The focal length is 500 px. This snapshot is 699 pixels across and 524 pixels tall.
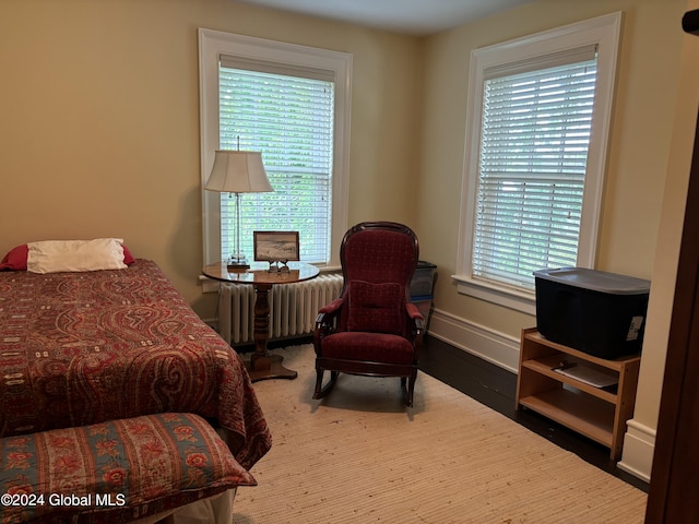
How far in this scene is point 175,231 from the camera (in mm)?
3648

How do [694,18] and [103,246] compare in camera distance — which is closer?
[694,18]

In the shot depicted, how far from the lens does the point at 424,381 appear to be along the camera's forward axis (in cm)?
348

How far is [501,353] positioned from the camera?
381 centimetres

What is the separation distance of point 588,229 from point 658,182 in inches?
18.9

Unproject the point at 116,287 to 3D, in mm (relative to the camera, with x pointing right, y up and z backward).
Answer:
(-1231, -136, -2664)

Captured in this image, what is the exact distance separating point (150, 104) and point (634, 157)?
3.07 meters

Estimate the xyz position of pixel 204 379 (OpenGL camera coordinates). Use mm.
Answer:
(-515, -417, -1794)

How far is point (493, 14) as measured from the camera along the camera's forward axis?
12.2 feet

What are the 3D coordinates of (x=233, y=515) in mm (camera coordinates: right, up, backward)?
(-472, -1030, -2047)

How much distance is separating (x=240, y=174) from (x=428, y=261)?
2018 mm

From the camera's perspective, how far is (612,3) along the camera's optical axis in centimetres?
295

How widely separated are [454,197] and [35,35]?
312 centimetres

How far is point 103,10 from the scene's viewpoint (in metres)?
3.20

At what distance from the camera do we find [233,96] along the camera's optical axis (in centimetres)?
368

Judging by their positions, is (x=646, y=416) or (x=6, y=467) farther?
(x=646, y=416)

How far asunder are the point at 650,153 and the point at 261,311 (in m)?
2.52

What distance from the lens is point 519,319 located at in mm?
3674

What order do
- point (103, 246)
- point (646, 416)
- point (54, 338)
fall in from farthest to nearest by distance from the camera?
point (103, 246) > point (646, 416) > point (54, 338)

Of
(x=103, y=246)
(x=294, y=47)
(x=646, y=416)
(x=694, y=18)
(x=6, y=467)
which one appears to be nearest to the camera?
(x=694, y=18)

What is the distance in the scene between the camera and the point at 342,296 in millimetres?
3430

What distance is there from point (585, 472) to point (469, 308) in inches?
71.2

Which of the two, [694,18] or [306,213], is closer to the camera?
[694,18]
